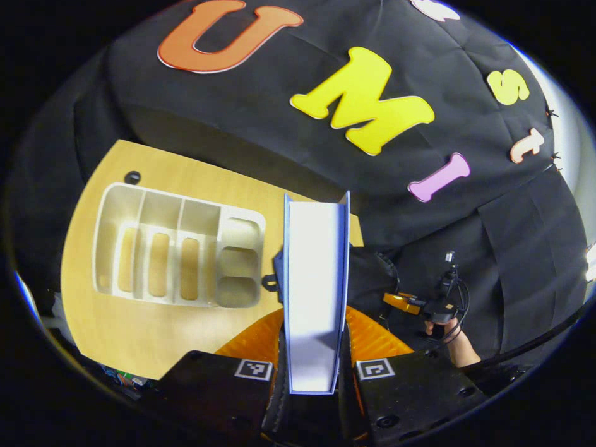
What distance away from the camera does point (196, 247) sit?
1.620ft

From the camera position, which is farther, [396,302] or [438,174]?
[438,174]

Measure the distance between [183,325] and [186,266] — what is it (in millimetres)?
182

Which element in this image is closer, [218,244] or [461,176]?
[218,244]

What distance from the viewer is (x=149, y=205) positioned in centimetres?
35.3

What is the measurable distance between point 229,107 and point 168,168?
29.2cm

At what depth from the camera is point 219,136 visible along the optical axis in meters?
0.520

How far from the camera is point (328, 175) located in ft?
2.289

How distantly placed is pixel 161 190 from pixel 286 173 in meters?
0.433

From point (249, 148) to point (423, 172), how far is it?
0.636 m

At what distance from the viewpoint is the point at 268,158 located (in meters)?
0.624

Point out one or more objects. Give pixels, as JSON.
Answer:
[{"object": "pale wooden table", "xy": [122, 330]}]

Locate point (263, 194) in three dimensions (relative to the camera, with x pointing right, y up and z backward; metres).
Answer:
(-0.130, 0.121, -0.734)

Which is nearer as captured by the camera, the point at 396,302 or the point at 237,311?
the point at 396,302

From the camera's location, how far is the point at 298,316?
0.379 ft

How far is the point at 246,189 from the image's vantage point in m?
0.696

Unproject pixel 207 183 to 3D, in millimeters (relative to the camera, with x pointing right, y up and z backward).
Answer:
(-301, 149, -602)

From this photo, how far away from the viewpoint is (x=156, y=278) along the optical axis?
0.398 metres
